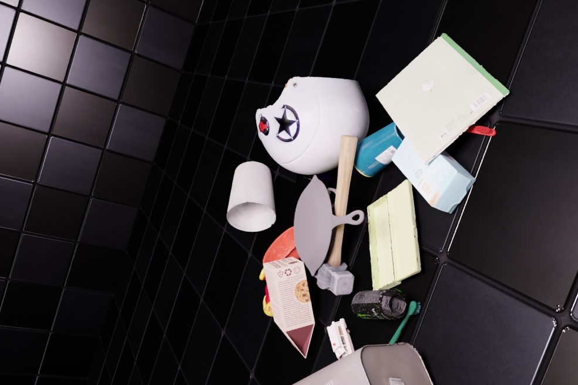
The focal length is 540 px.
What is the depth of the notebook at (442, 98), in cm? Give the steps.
Opposite edges: (402, 134), (479, 64)
Actual size ≈ 19.2 cm
Size in the image = √((479 − 402)² + (134 − 64)²) = 104 px
Depth = focal length × actual size ÷ size in the image = 540 × 19.2 ÷ 104 = 99.7 cm
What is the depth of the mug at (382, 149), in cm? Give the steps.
Opposite edges: (355, 168), (400, 133)
Actual size ≈ 11.6 cm
Size in the image = √((400 − 355)² + (168 − 133)²) = 57 px
Depth = focal length × actual size ÷ size in the image = 540 × 11.6 ÷ 57 = 109.9 cm
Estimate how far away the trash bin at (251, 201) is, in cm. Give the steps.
Opposite edges: (251, 161), (251, 232)
Actual size ≈ 20.0 cm
Size in the image = 232 − 161 = 71 px
Depth = focal length × actual size ÷ size in the image = 540 × 20.0 ÷ 71 = 152.1 cm
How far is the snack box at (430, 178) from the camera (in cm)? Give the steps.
Opposite edges: (400, 144), (462, 199)
Actual size ≈ 14.8 cm
Size in the image = √((462 − 400)² + (199 − 144)²) = 83 px
Depth = focal length × actual size ÷ size in the image = 540 × 14.8 ÷ 83 = 96.3 cm
